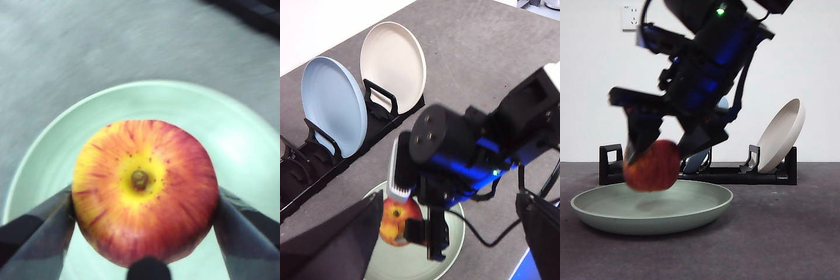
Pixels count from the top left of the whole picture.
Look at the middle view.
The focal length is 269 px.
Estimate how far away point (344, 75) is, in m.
0.503
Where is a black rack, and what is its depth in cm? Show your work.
Location: (291, 178)
Opposite edges: (312, 122), (349, 166)
Apparent size = √((349 − 312)² + (166 − 122)²) = 57 px
Real size ≈ 11.6 cm
Depth = focal length × real size / apparent size = 269 × 11.6 / 57 = 54.7 cm
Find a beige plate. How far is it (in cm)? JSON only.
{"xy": [394, 58], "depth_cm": 62.4}
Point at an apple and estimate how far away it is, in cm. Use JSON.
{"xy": [394, 221], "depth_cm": 30.6}
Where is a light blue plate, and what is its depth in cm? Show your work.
Location: (333, 106)
Opposite edges: (321, 56), (346, 157)
Apparent size = √((346 − 321)² + (157 − 56)²) = 104 px
Real size ≈ 19.9 cm
Depth = focal length × real size / apparent size = 269 × 19.9 / 104 = 51.5 cm
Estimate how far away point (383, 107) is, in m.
0.645
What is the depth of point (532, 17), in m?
0.897
